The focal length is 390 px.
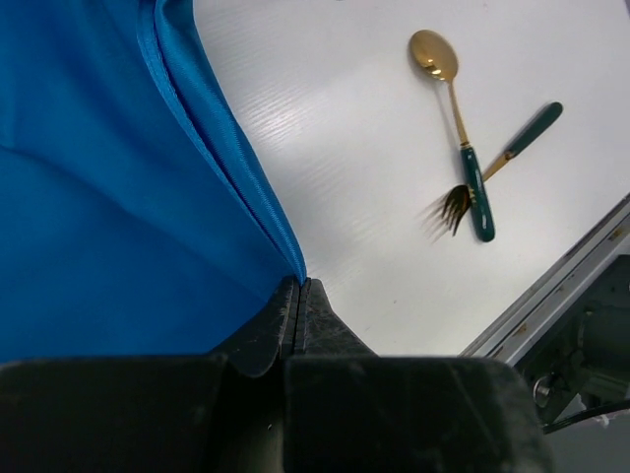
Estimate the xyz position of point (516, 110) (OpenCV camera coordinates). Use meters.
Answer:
(0.184, -0.122, 0.354)

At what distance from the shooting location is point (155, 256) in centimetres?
18.4

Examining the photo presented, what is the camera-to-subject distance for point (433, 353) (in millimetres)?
319

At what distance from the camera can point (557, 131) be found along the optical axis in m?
0.376

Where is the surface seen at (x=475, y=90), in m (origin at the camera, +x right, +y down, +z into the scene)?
(0.139, -0.133, 0.336)

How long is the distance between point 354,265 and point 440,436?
26.2 cm

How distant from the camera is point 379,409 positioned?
0.101ft

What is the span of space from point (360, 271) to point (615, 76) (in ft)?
1.215

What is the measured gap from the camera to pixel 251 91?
10.22 inches

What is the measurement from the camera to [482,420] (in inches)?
1.18

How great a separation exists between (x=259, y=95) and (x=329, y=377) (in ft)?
0.847

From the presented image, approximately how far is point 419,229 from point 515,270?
114mm

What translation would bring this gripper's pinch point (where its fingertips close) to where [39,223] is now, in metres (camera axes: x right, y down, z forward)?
(-0.112, -0.024, 0.013)

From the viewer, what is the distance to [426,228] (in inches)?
12.42

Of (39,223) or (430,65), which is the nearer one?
(39,223)

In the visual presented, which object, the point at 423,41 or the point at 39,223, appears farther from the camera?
the point at 423,41

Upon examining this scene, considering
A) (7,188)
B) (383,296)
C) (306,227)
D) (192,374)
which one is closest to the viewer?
(192,374)

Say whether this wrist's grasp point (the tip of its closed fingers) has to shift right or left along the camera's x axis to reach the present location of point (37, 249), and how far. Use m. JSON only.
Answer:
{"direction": "left", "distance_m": 0.114}

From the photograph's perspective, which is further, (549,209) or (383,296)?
(549,209)

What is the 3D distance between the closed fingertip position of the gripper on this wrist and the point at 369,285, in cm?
15.4

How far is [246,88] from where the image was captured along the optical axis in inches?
10.17

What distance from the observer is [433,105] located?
0.318 meters

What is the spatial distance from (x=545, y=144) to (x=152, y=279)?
371 mm

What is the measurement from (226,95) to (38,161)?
12.7cm

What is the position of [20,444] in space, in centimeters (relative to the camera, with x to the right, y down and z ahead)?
(-2.2, 1.5, 2.9)

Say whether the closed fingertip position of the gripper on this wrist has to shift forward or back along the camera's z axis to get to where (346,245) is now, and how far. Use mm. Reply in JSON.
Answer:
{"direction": "forward", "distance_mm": 138}

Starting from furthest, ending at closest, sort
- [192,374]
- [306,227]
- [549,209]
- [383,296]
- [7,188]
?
[549,209] → [383,296] → [306,227] → [7,188] → [192,374]
